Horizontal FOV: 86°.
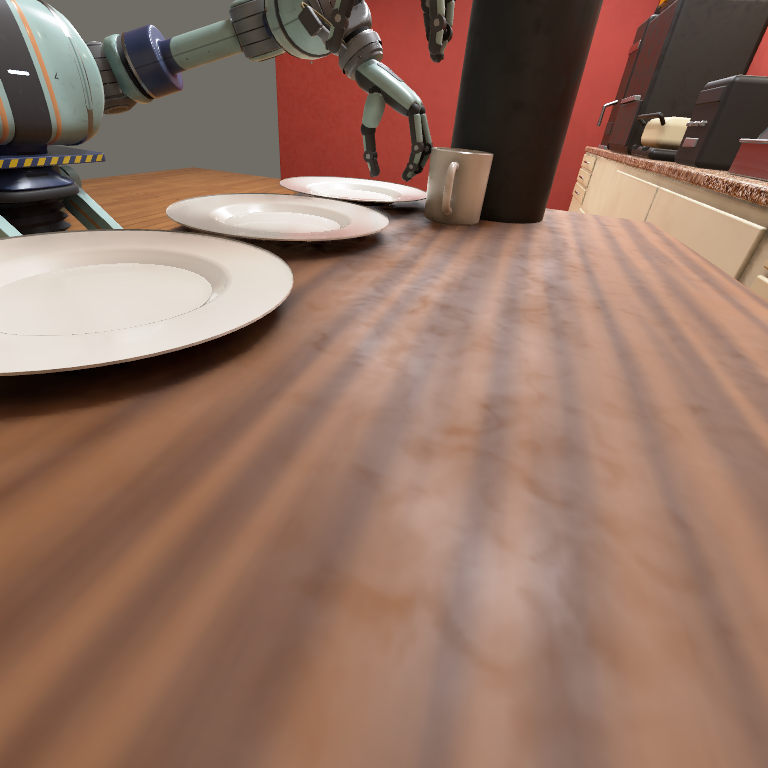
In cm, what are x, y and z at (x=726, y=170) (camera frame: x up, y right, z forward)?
(100.2, 160.8, 193.7)

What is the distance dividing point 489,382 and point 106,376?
0.691 feet

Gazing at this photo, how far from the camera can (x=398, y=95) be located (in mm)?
566

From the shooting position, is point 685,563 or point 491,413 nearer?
point 685,563

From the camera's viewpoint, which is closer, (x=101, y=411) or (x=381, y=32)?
(x=101, y=411)

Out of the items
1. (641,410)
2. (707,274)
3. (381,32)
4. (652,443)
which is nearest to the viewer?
(652,443)

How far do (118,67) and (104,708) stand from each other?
1069mm

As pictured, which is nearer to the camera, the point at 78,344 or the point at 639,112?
the point at 78,344

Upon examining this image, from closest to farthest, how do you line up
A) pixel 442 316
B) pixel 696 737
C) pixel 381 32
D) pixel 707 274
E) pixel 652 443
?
1. pixel 696 737
2. pixel 652 443
3. pixel 442 316
4. pixel 707 274
5. pixel 381 32

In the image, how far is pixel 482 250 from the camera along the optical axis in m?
0.506

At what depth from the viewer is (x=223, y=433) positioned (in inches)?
7.38

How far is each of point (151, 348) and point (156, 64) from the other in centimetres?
88.6

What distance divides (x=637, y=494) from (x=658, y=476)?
0.066ft

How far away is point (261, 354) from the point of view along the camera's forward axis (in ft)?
0.820

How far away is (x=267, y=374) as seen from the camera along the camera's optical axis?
0.761ft

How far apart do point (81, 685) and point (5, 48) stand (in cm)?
92.2

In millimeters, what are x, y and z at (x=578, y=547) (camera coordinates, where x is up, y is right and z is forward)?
(-60, 71, 152)

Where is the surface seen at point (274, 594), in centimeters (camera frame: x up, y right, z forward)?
(-6.5, -3.4, 12.8)

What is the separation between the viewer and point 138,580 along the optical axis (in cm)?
12.8

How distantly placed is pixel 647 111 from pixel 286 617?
12.009ft

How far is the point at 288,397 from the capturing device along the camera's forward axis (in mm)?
215

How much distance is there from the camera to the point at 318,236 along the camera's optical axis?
43.1 cm

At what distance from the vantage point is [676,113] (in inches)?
105.96
